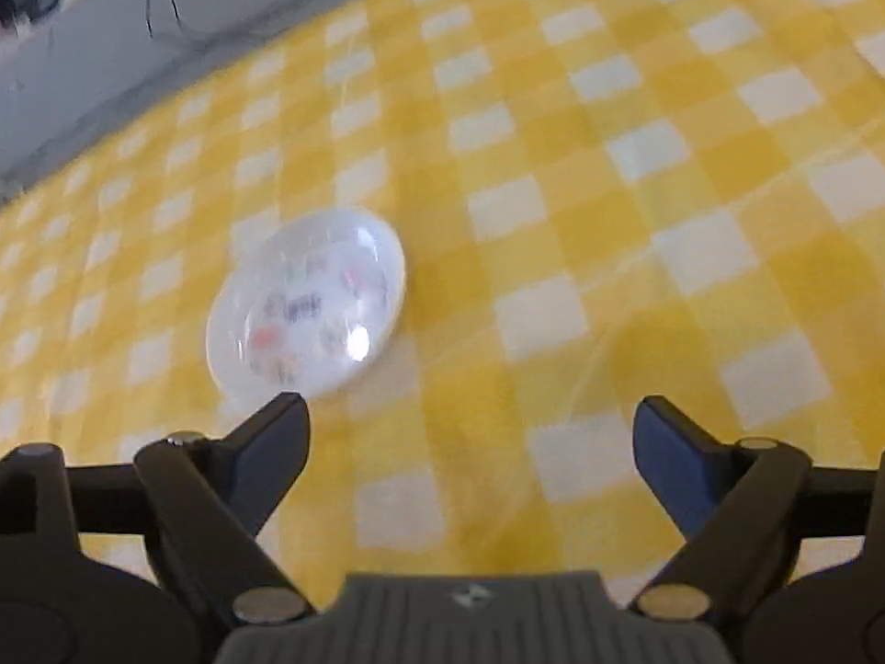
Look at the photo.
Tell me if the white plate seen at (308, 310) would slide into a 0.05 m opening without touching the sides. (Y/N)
N

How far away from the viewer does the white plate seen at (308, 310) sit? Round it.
The camera is 29 cm from the white plate seen at (308, 310).

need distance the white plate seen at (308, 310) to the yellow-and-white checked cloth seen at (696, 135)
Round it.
My estimate is 18 cm.

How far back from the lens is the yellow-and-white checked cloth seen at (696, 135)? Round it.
Around 28 cm.

